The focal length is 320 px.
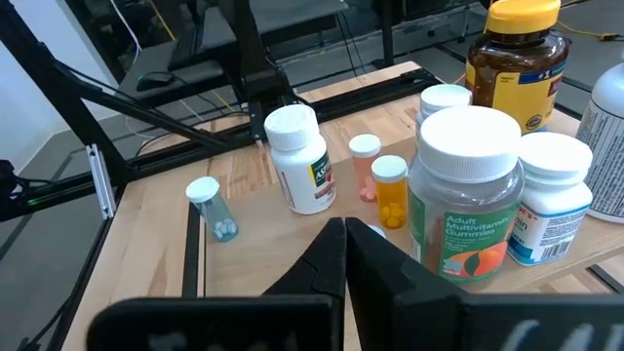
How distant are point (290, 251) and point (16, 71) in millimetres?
3950

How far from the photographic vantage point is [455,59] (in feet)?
9.270

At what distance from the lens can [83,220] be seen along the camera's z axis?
67.4cm

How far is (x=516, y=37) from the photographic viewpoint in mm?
234

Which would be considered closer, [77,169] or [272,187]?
[272,187]

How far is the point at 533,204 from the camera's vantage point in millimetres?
190

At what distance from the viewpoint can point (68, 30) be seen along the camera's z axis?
117.66 inches

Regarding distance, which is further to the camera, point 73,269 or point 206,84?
point 206,84

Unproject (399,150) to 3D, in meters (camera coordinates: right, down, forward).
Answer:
(0.090, -0.028, 0.349)

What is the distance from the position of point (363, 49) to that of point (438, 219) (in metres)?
3.484

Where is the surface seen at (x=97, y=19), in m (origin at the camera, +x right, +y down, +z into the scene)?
(-2.258, -1.600, 3.180)

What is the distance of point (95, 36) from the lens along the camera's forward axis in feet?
10.571

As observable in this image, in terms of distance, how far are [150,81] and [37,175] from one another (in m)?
2.645

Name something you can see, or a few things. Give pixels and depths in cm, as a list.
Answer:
- white lid (470, 142): 15.7 cm

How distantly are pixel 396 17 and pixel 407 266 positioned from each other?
12.881 feet

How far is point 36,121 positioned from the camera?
302.3cm

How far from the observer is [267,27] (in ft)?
3.111

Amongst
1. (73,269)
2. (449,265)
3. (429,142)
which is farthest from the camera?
(73,269)
